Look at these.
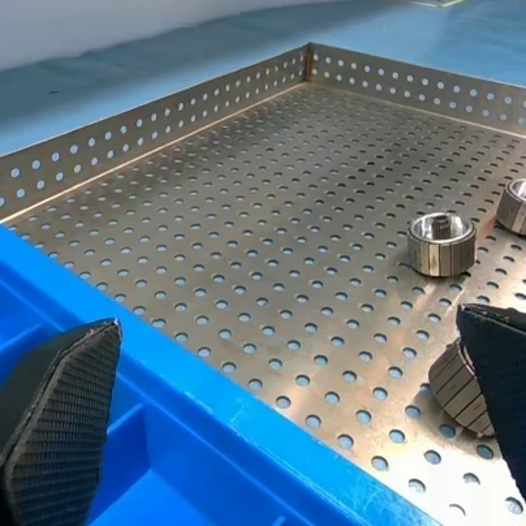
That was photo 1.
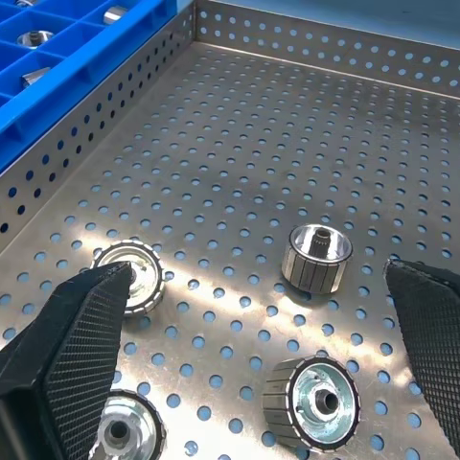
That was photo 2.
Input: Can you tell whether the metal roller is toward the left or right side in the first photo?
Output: Right
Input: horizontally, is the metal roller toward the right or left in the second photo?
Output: Right
